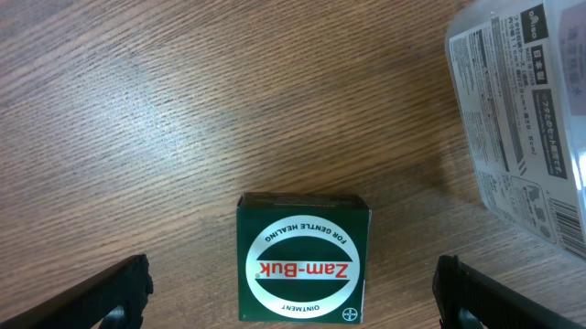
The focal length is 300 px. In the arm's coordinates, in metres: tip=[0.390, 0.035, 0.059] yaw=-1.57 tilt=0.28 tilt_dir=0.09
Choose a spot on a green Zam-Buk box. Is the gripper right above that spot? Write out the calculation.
Green Zam-Buk box: pixel (302, 231)
Going straight down, the gripper lands at: (294, 219)
Gap right in the picture ≈ 0.004 m
Gap up in the picture ≈ -0.006 m
Picture right, in the arm's axes = (cos(yaw), sin(yaw)) = (cos(-1.57), sin(-1.57)) = (0.001, -1.000)
Picture up, in the arm's axes = (-sin(yaw), cos(yaw)) = (1.000, 0.001)
Move = gap right * picture right + gap up * picture up = 0.004 * (0.001, -1.000) + (-0.006) * (1.000, 0.001) = (-0.006, -0.004) m
New position = tip + move = (0.390, 0.035) + (-0.006, -0.004) = (0.384, 0.031) m
Length of the move = sqrt((-0.006)^2 + (-0.004)^2) = 0.007 m
Lined up (within 0.02 m)? 0.007 < 0.02, so yes
